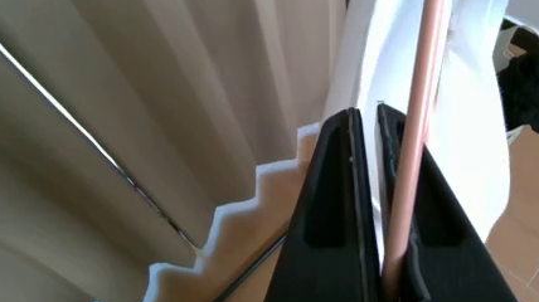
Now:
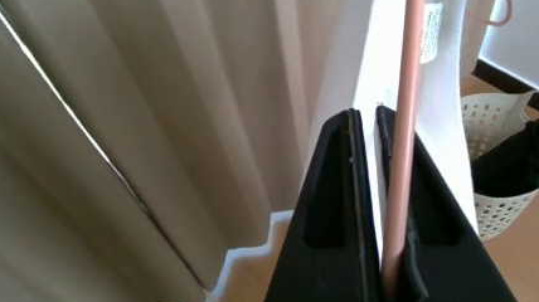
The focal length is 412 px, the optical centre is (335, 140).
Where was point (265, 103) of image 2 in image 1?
[237, 51]
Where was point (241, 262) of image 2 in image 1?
[229, 216]
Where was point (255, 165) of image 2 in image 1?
[233, 117]
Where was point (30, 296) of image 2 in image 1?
[11, 261]
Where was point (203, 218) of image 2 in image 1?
[184, 174]
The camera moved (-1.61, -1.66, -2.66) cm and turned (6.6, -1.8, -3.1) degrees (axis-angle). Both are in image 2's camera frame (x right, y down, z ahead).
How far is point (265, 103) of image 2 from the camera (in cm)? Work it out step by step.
Same point in image 1: (237, 51)
Lens distortion: small
Corrected for the turn = (237, 51) rotated by (-6.6, 1.8, 3.1) degrees = (256, 95)
Parallax in x = 256 - 265 = -9 px, too small to triangulate
Depth by eye ≈ 94.8 cm
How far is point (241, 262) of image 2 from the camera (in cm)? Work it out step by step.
Same point in image 1: (229, 216)
Lens distortion: small
Corrected for the turn = (229, 216) rotated by (-6.6, 1.8, 3.1) degrees = (235, 260)
Parallax in x = 235 - 241 = -6 px, too small to triangulate
Depth by eye ≈ 128.7 cm
